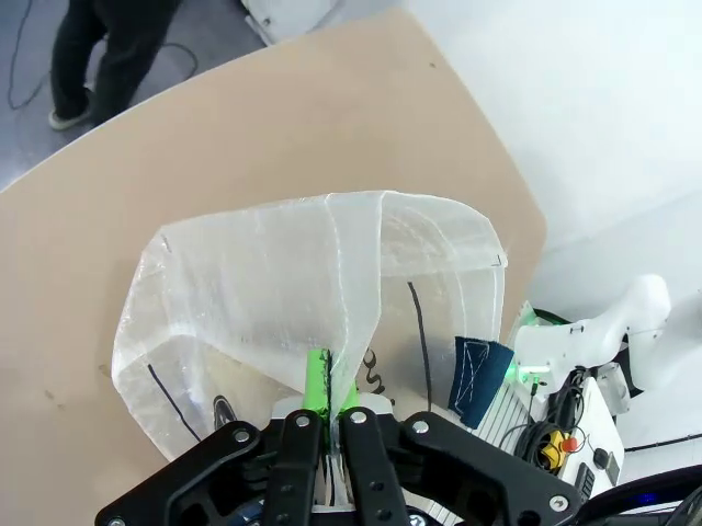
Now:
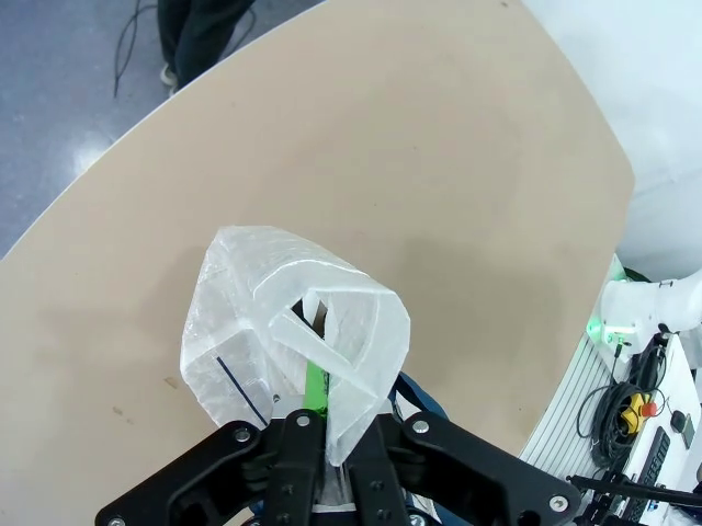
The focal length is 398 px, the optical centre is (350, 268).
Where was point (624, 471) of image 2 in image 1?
hidden
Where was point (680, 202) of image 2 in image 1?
[594, 257]
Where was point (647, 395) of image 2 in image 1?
[567, 433]
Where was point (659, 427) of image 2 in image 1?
[582, 463]
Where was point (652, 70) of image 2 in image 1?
[569, 133]
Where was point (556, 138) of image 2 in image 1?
[472, 187]
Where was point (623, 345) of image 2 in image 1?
[539, 385]
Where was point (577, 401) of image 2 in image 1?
[496, 437]
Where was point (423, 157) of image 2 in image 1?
[351, 192]
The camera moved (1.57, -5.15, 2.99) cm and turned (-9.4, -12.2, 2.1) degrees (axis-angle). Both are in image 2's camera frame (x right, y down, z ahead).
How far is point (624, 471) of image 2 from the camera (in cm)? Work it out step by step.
In image 1: hidden, so can't triangulate
Depth ~ 75.7 cm
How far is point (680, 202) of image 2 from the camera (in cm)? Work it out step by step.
In image 1: (594, 257)
Lens distortion: too large to triangulate
Depth ~ 115.0 cm
